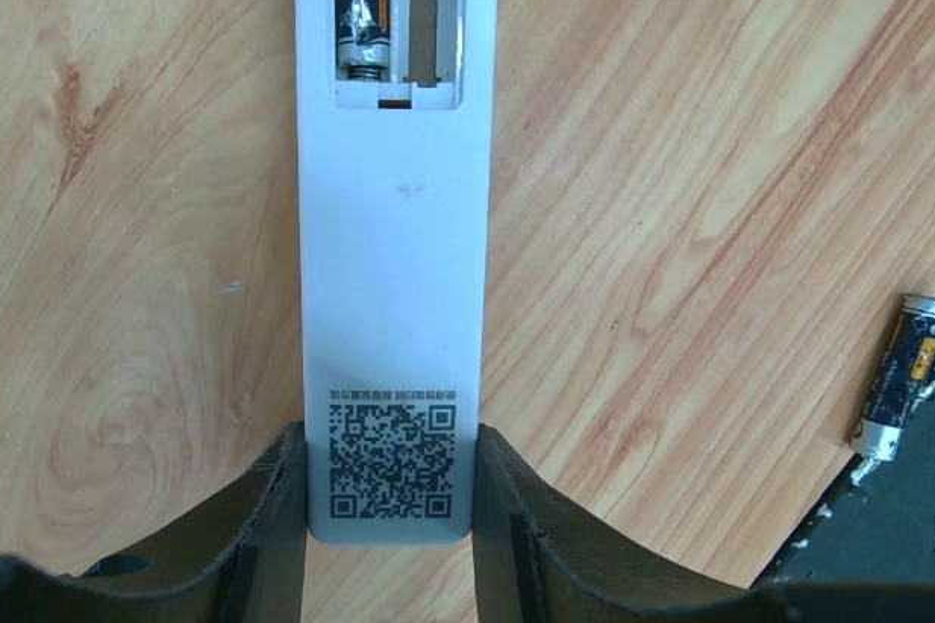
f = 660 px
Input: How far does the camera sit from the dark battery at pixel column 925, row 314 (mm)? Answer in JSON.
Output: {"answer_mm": 157}
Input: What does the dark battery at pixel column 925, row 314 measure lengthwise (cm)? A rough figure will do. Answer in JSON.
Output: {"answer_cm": 4}
